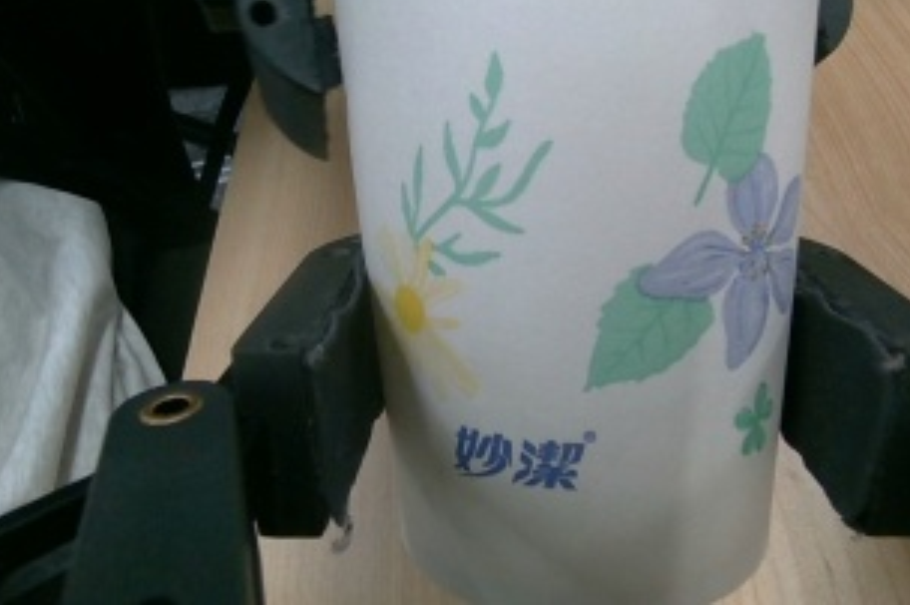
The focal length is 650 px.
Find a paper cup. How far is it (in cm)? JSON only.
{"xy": [576, 22], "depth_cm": 6.1}
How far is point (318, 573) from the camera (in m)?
0.197
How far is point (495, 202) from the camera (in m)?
0.067
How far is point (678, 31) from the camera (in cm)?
6.2
